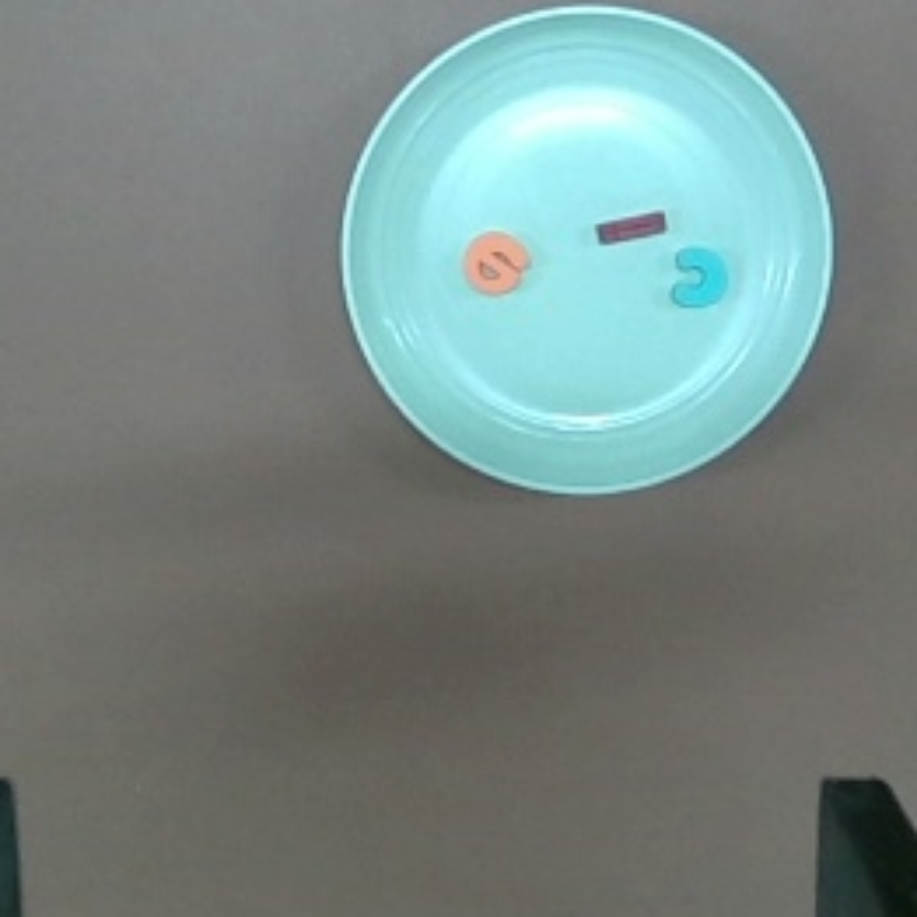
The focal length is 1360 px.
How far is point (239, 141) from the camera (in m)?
0.563
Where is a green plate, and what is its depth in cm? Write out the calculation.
Pixel: (586, 351)
Edges: (344, 250), (831, 250)
Size in the image = 831 − 344 = 487 px
Actual size ≈ 19.6 cm
Depth = focal length × actual size / size in the image = 1360 × 19.6 / 487 = 54.7 cm
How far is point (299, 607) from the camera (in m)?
0.586
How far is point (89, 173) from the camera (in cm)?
56.2
